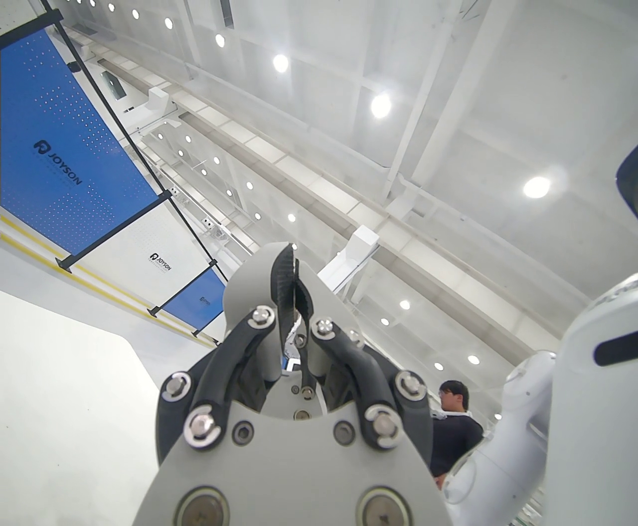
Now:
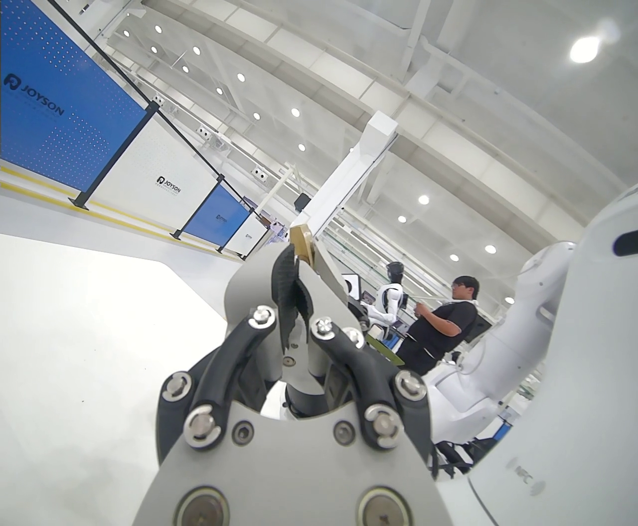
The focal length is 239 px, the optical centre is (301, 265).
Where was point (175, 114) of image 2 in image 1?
[186, 204]
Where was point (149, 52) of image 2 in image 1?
[176, 153]
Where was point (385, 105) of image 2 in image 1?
[368, 221]
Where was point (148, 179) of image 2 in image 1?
[141, 254]
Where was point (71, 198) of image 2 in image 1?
[58, 259]
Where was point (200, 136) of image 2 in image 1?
[204, 225]
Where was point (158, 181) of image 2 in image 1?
[151, 257]
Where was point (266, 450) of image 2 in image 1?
on the gripper
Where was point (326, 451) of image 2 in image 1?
on the gripper
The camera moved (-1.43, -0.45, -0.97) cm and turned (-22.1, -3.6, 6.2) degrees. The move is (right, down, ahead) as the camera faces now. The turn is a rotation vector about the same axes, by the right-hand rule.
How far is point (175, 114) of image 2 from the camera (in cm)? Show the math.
Match in image 1: (186, 204)
Lens distortion: too large to triangulate
Estimated depth ≈ 677.7 cm
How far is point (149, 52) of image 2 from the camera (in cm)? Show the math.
Match in image 1: (176, 153)
Lens distortion: too large to triangulate
Estimated depth ≈ 660.6 cm
